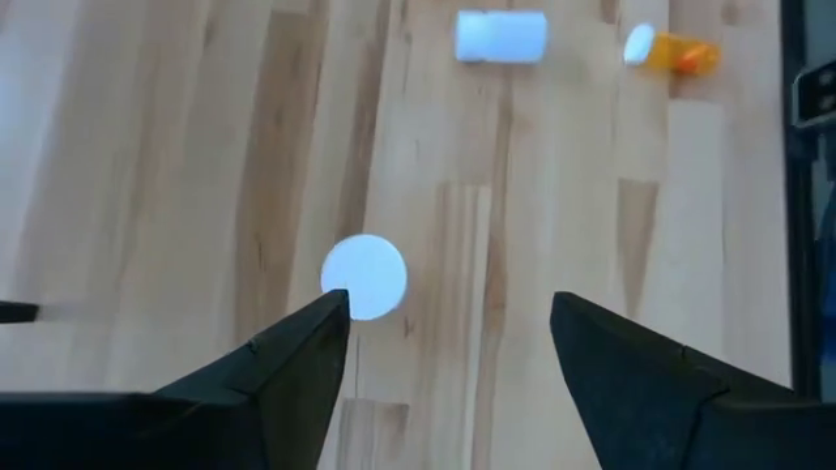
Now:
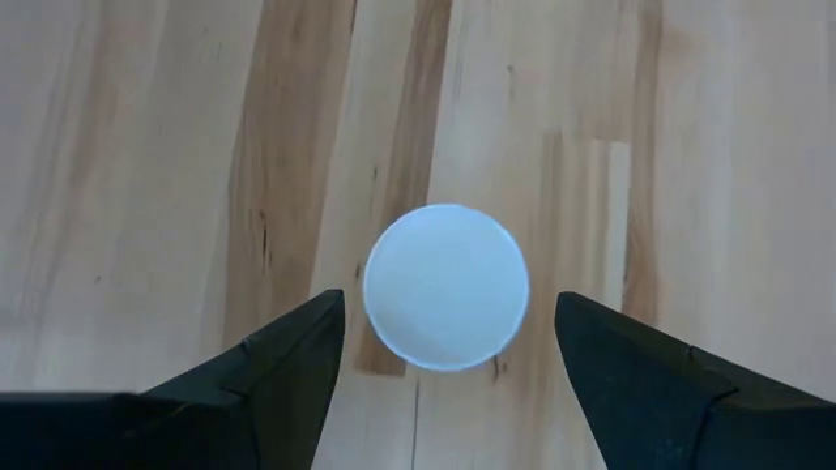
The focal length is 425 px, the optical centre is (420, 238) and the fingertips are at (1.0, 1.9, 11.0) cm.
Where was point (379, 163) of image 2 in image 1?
[332, 205]
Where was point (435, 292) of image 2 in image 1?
[359, 280]
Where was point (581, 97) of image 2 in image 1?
[461, 158]
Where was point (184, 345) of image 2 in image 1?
[208, 327]
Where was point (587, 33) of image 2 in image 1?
[466, 116]
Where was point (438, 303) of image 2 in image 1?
[361, 285]
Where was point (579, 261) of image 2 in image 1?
[458, 262]
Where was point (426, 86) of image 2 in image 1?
[362, 155]
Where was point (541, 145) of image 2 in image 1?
[435, 191]
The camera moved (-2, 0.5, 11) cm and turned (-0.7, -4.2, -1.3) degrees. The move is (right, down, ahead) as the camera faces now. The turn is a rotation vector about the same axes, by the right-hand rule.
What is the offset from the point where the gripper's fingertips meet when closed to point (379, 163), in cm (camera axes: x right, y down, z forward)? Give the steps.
In image 1: (332, 205)
Lens distortion: small
Corrected for the turn = (332, 205) rotated by (0.7, 4.2, 1.3) degrees = (365, 199)
Shift in y = 199 - 163 = 36 px
Pixels from centre = 199 - 238 = -39 px
Depth = (focal length * move down - pixels from centre * move ahead) / shift = (425 * 0.5 - (-39) * 11) / 36 = (212.5 - (-429)) / 36 = 641.5 / 36 = 17.8 cm
Right of the camera = (x - centre x) * depth / focal length = (379 - 420) * 17.8 / 425 = -1.7 cm
Down from the camera = (y - centre y) * depth / focal length = (163 - 238) * 17.8 / 425 = -3.1 cm
Offset = (right, down, depth) - fingertips = (-1.7, -3.1, 17.8) - (1.0, 1.9, 11.0) = (-2.7, -5.0, 6.8) cm
Between the fingers? no
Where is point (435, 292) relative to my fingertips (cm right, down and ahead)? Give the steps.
In image 1: (359, 280)
Lens distortion: small
Corrected for the turn = (359, 280) rotated by (0.7, 4.2, 1.3) degrees = (390, 273)
Shift in x = 390 - 435 = -45 px
Pixels from centre = 390 - 420 = -30 px
Depth = (focal length * move right - pixels from centre * move ahead) / shift = (425 * (-2) - (-30) * 11) / (-45) = (-850 - (-330)) / (-45) = -520 / (-45) = 11.6 cm
Right of the camera = (x - centre x) * depth / focal length = (435 - 420) * 11.6 / 425 = 0.4 cm
Down from the camera = (y - centre y) * depth / focal length = (292 - 238) * 11.6 / 425 = 1.5 cm
Offset = (right, down, depth) - fingertips = (0.4, 1.5, 11.6) - (1.0, 1.9, 11.0) = (-0.6, -0.4, 0.6) cm
Between the fingers? maybe
